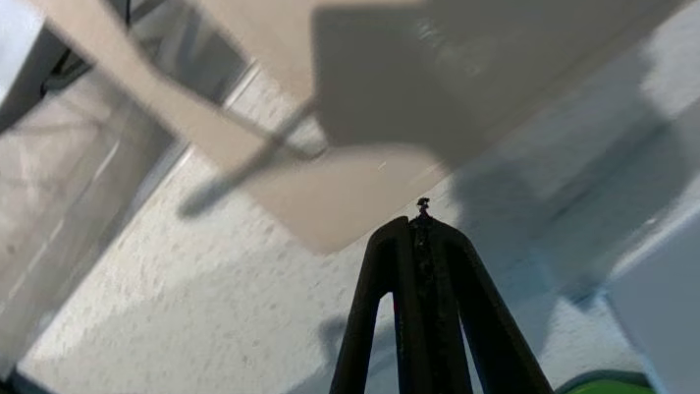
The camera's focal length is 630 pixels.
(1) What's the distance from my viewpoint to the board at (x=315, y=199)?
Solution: 29.7 centimetres
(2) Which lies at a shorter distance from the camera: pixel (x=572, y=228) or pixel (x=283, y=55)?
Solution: pixel (x=283, y=55)
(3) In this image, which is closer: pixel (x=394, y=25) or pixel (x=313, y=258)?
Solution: pixel (x=394, y=25)
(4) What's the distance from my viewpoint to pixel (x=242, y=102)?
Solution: 27.3 centimetres
